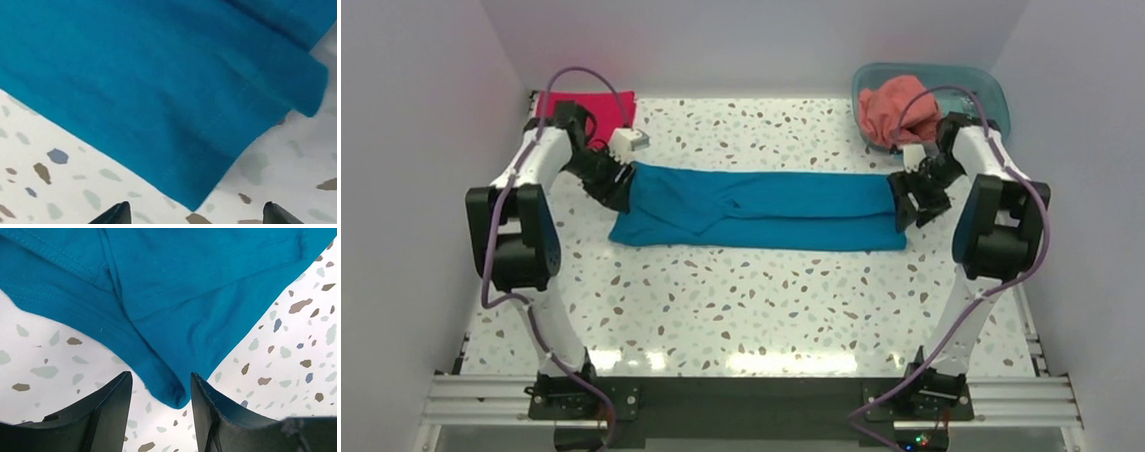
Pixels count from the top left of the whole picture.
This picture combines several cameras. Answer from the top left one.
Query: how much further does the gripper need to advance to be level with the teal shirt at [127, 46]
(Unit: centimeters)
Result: about 5.4 centimeters
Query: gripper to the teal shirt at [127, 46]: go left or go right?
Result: left
